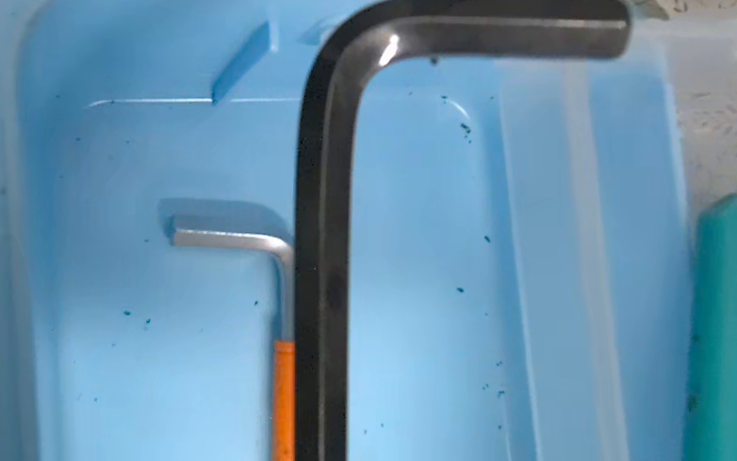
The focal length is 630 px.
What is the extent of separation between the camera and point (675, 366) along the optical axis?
5.95 inches

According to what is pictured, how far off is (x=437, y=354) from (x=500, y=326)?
0.03 m

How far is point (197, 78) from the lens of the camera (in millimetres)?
167

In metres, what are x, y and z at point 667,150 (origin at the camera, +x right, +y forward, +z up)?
(0.071, 0.158, 0.019)

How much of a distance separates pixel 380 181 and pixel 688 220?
0.09 meters

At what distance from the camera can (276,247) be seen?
7.34 inches

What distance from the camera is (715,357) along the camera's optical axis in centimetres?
14.8

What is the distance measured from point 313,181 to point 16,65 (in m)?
0.06

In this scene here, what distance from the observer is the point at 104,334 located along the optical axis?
168mm

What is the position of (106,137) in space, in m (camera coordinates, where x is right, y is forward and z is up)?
(-0.073, 0.169, 0.024)

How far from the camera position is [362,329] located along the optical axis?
201 mm

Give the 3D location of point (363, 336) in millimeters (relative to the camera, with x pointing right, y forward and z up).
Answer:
(-3, 201, -30)

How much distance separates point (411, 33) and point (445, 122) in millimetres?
132

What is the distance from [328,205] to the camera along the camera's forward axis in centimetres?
8.7

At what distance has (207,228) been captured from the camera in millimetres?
179

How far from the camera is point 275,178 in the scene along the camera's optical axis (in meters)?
0.19

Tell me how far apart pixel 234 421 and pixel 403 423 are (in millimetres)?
55
